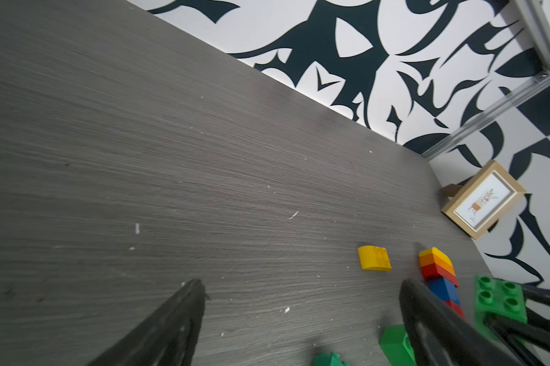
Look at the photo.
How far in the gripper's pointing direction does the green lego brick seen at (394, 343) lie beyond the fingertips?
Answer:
8.1 centimetres
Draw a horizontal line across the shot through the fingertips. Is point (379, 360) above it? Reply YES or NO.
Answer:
NO
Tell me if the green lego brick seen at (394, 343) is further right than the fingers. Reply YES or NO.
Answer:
YES
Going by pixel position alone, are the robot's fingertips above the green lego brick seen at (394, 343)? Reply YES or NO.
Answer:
YES
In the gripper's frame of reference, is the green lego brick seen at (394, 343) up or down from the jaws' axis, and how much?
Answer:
21.0 centimetres down
